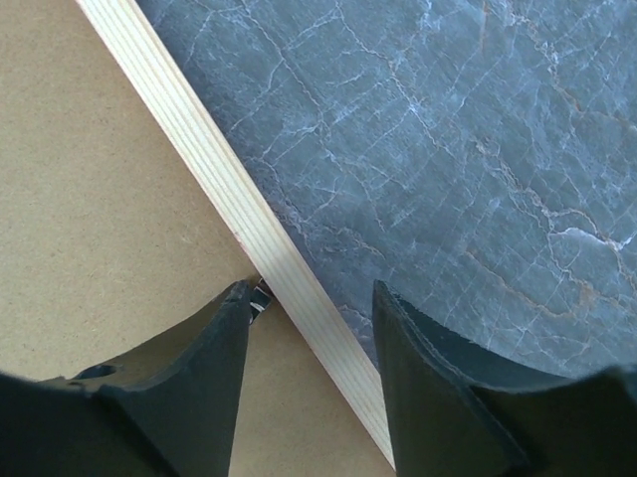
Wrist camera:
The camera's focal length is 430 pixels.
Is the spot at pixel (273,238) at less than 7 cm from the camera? No.
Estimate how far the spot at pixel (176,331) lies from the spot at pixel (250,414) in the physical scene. 7.8 cm.
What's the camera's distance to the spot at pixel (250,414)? 16.1 cm.
